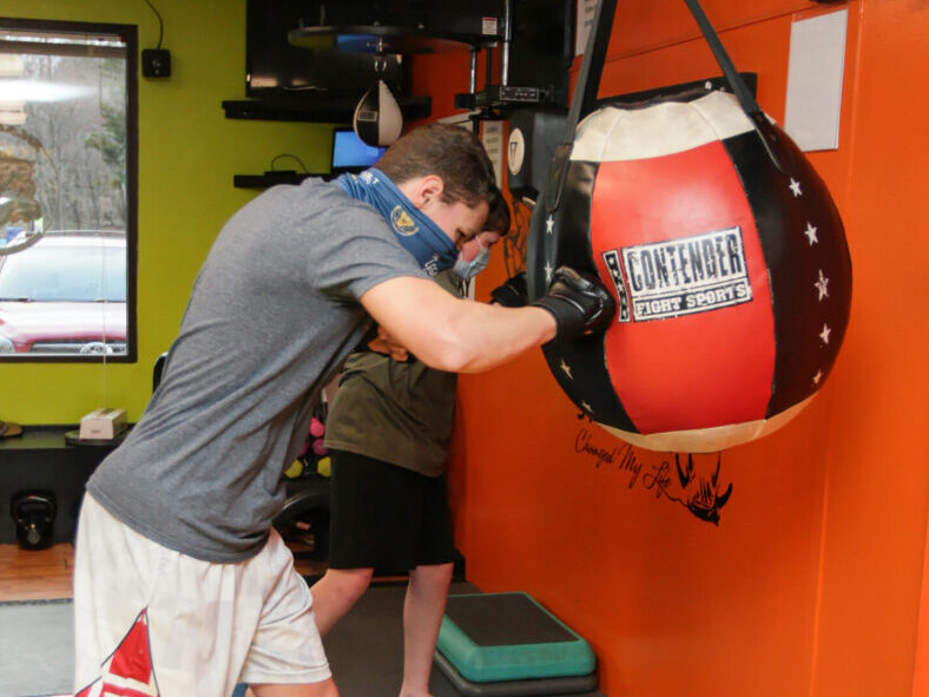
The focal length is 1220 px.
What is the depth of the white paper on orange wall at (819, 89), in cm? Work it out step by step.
Edge pixels: (820, 14), (810, 152)
True size ≈ 29.0 cm
Size in the image = sqrt((820 - 810)^2 + (152 - 14)^2) = 138 px
Distance = focal length * true size / size in the image = 1220 * 29.0 / 138 = 256.4 cm
